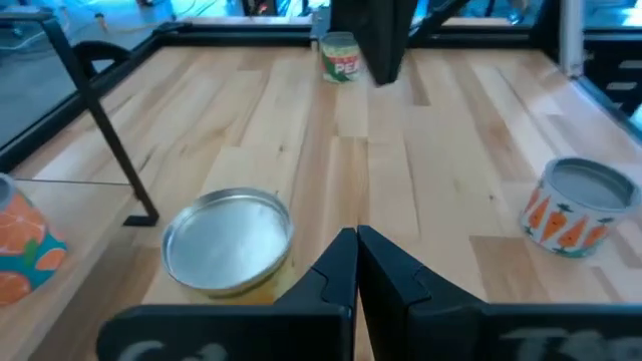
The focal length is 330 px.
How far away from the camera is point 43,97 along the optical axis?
2.24 meters

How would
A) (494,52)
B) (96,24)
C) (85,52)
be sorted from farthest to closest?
(96,24) > (494,52) > (85,52)

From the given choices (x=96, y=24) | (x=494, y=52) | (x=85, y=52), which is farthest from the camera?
(x=96, y=24)

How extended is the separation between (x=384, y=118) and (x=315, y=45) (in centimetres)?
25.8

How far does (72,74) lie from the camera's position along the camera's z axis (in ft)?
0.67

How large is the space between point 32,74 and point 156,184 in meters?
3.14

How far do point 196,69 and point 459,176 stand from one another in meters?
0.46

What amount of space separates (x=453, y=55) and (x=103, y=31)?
3.55 m

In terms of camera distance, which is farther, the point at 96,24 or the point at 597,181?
the point at 96,24

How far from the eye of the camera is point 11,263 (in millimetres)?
189

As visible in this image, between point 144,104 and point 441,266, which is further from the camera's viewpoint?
point 144,104

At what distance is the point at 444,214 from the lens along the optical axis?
0.31 meters

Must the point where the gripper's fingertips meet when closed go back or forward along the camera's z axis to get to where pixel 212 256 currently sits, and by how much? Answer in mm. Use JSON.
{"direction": "forward", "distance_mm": 51}

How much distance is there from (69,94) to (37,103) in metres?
2.38

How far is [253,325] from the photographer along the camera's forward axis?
35mm

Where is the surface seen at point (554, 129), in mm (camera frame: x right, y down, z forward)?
(289, -68, 405)

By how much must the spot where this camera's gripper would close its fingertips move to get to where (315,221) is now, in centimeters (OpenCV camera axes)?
(-1.8, 1.6, 19.5)

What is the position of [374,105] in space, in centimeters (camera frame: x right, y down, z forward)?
(7.0, -10.9, 45.4)

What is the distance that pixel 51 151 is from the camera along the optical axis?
0.39 meters

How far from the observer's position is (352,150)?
0.38 m

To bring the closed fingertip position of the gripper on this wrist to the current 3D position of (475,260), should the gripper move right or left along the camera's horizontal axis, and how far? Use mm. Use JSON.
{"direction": "right", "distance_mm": 116}

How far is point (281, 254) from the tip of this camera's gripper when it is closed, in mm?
62

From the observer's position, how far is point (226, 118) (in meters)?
0.44

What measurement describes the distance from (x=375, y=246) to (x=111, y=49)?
2.071ft

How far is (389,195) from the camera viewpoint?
0.33 meters

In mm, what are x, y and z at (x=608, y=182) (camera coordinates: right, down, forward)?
(229, -1, 259)

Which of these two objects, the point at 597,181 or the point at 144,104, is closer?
the point at 597,181
